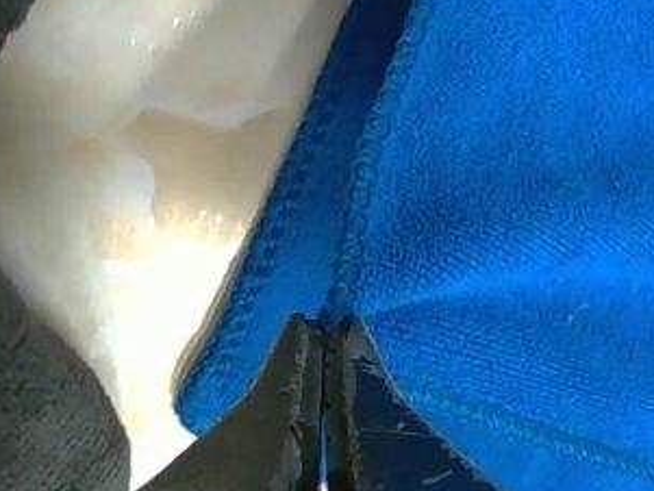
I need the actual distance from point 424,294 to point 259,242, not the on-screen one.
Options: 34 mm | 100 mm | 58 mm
34 mm

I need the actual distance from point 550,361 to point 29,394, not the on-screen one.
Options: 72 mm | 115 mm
115 mm

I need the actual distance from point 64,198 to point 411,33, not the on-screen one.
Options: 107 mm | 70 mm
70 mm

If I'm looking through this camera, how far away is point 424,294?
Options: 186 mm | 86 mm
186 mm

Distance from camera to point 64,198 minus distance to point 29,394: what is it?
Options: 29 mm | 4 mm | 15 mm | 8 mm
29 mm

